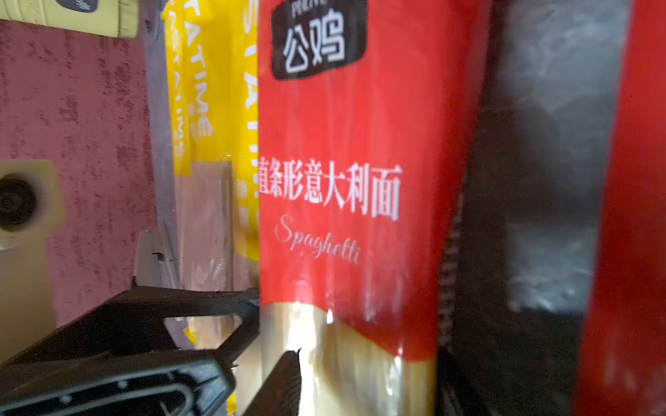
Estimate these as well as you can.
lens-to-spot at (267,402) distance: 0.078 m.
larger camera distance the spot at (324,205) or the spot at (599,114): The spot at (324,205).
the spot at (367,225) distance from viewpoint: 0.077 m.
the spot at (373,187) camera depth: 0.075 m.
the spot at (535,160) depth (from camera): 0.075 m.
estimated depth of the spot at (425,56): 0.065 m.
